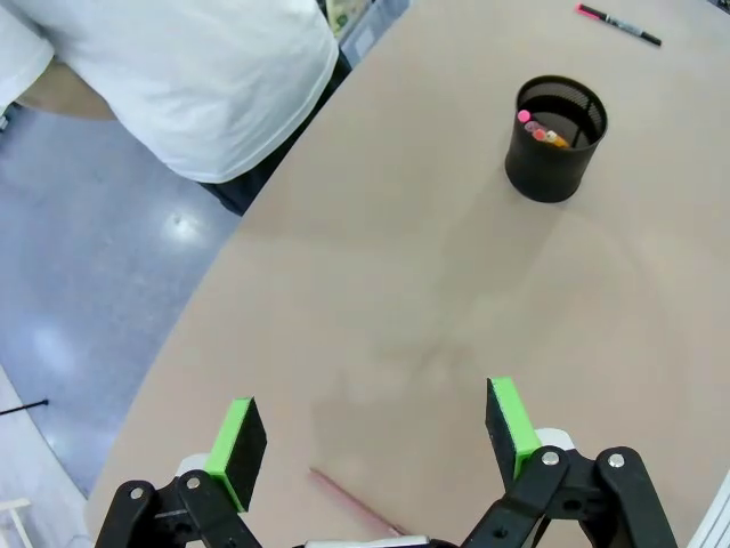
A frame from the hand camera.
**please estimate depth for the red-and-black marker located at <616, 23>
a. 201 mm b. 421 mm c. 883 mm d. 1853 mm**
b

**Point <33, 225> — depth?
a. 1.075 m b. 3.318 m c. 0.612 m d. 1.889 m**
d

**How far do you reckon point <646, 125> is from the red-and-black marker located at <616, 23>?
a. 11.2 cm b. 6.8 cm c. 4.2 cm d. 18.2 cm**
d

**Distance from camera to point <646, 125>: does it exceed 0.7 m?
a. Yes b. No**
b

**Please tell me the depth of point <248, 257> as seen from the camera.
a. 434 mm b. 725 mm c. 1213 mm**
a

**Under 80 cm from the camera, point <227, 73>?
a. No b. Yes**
b

